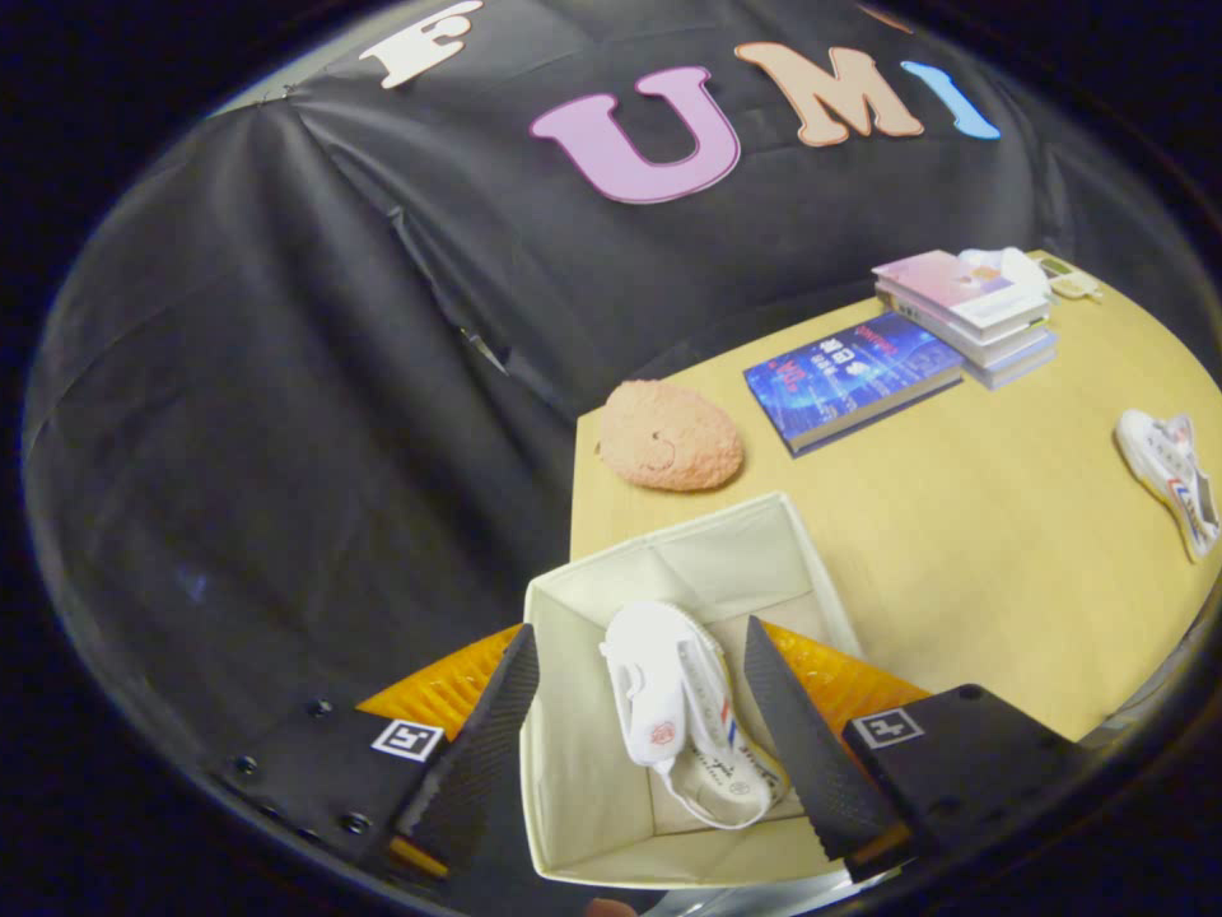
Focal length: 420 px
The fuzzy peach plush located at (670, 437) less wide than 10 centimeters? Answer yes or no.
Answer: No
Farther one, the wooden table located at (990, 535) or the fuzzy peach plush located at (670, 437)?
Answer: The fuzzy peach plush is the farther one.
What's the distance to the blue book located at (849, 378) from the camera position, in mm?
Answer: Looks like 454 millimeters.
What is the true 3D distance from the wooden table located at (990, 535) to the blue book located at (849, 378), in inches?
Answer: roughly 10.7 inches
